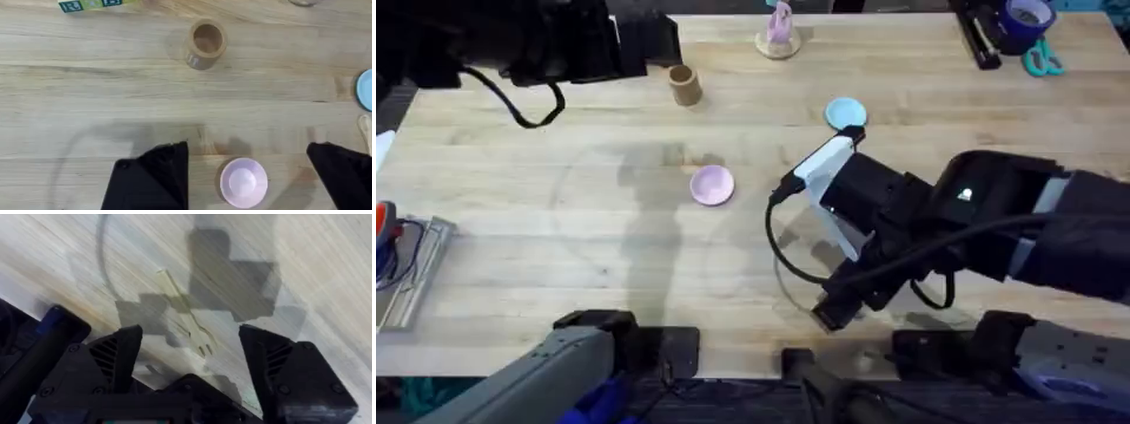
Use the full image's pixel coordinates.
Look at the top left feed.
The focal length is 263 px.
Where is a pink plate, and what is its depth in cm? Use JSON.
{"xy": [244, 182], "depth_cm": 42.8}
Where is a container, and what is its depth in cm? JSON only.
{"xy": [206, 40], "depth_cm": 41.7}
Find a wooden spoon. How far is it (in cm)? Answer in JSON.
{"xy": [367, 132], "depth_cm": 47.5}
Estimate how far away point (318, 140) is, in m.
0.461
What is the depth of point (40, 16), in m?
0.403
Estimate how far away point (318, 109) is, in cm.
46.6
